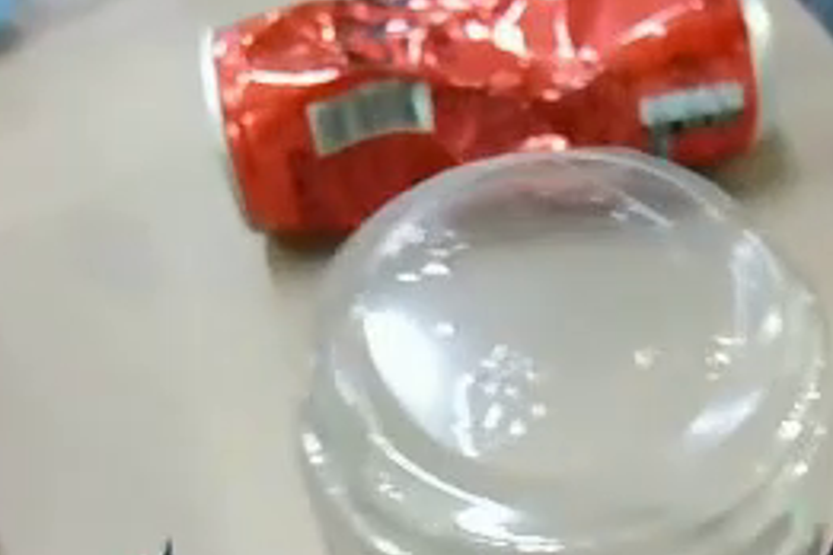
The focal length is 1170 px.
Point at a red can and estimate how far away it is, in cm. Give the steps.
Pixel: (343, 100)
Edge pixels: (225, 137), (767, 32)
Size in pixels = √((767 − 225)² + (137 − 32)²) = 552 px
True size ≈ 12.2 cm
Distance = focal length × true size ÷ size in pixels = 1170 × 12.2 ÷ 552 = 25.9 cm
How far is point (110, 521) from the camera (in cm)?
23.9
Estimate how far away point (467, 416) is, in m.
0.119
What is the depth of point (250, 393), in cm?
25.7
